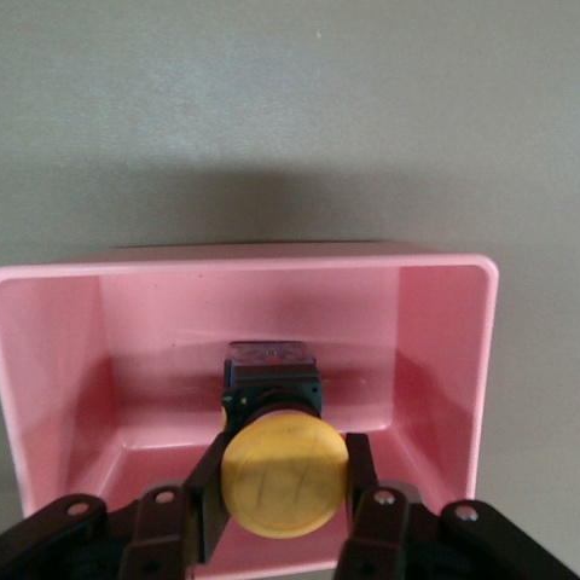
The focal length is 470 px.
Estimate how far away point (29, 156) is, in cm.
17.4
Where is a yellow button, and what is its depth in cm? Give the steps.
Position in the image: (285, 464)
Edges: (221, 474), (346, 474)
Apparent size = 346 - 221 = 125 px
Real size ≈ 3.5 cm
Distance = focal length · real size / apparent size = 470 · 3.5 / 125 = 13.2 cm
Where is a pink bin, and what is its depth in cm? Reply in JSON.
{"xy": [108, 343], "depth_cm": 19.5}
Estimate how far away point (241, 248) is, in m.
0.183
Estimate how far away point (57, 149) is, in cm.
17.5
